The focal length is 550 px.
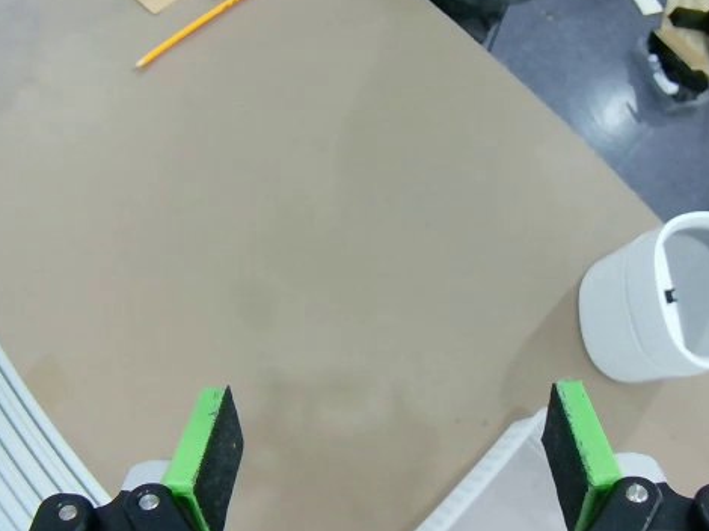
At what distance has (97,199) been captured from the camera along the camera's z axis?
0.492 meters

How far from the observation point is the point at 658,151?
1.609 m

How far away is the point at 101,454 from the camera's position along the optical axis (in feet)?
1.424

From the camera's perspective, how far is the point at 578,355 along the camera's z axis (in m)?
0.494

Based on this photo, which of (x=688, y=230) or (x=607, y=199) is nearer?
(x=688, y=230)

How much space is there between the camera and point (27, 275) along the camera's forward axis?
0.467 m

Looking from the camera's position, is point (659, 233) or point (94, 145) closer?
point (659, 233)

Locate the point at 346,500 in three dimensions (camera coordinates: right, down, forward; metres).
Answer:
(-0.010, 0.202, 0.444)

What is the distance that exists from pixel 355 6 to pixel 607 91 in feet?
4.588

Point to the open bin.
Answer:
(682, 306)

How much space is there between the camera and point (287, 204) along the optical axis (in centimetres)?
50.7

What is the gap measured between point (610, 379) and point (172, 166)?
18.71 inches

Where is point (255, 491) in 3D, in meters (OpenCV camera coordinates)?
(-0.087, 0.193, 0.440)

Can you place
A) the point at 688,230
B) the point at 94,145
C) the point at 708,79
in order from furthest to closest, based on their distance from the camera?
the point at 708,79, the point at 94,145, the point at 688,230

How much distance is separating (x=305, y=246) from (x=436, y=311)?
133 millimetres

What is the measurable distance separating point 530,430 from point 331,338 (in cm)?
18.7

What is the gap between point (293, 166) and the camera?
0.516 m

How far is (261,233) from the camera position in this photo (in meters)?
0.497
